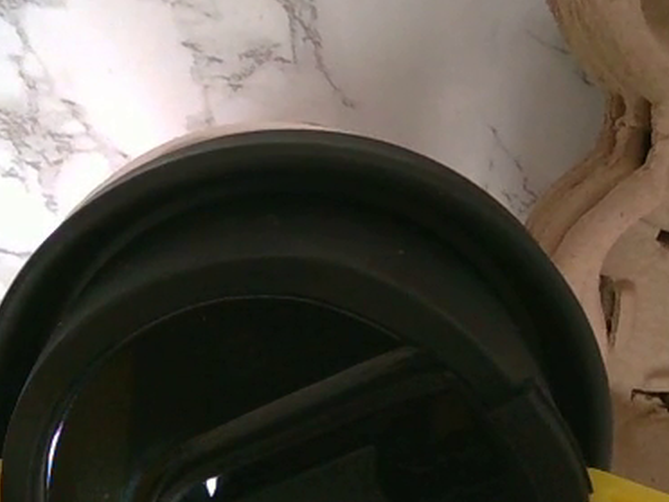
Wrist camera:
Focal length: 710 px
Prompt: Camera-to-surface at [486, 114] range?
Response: 21.0 centimetres.

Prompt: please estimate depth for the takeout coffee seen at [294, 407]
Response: The takeout coffee seen at [294, 407] sits about 8.3 centimetres away.

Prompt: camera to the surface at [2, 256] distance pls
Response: Its depth is about 22.0 centimetres.

